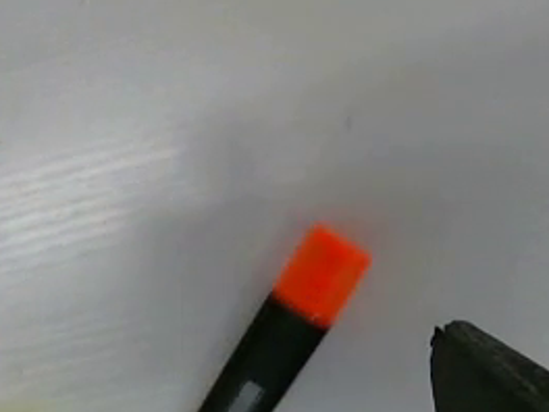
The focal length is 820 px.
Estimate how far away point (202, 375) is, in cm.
33.2
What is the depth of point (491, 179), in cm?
32.8
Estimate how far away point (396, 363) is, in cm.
33.3
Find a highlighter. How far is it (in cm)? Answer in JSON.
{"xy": [315, 286], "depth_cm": 31.4}
